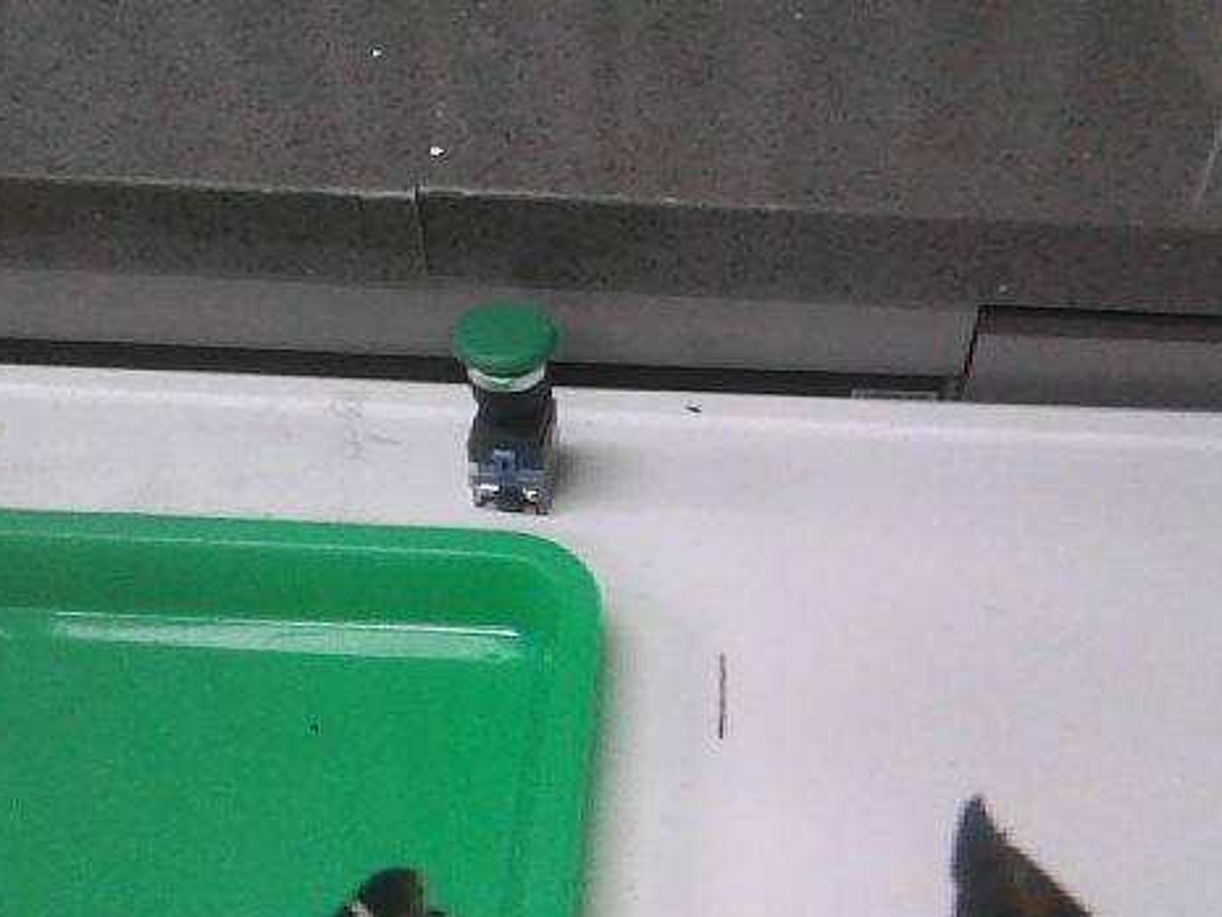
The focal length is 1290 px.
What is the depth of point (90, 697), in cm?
44.3
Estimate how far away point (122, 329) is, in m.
0.56
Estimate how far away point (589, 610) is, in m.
0.44
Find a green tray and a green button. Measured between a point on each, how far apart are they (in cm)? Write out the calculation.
Green tray: pixel (140, 737), depth ≈ 43.2 cm
Green button: pixel (503, 340), depth ≈ 46.7 cm
Offset across the image ≈ 18.1 cm
Depth offset = 46.7 − 43.2 = 3.5 cm
Straight-line distance = √(offset across the image² + depth offset²) = √(18.1² + 3.5²) = 18.4 cm
